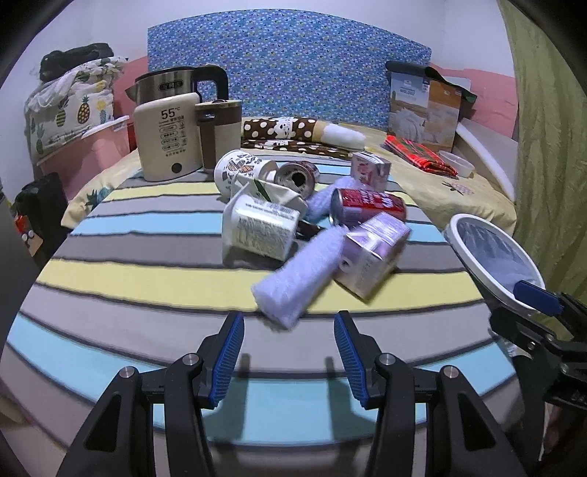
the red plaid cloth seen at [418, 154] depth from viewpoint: 32.5 in.
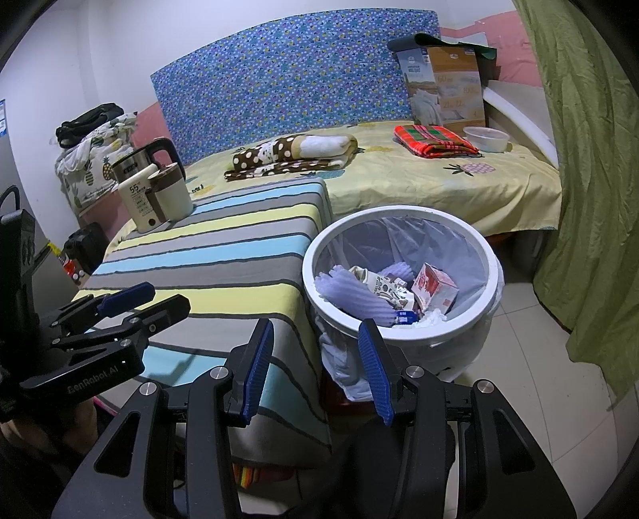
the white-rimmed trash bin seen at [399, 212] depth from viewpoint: 14.3 in.
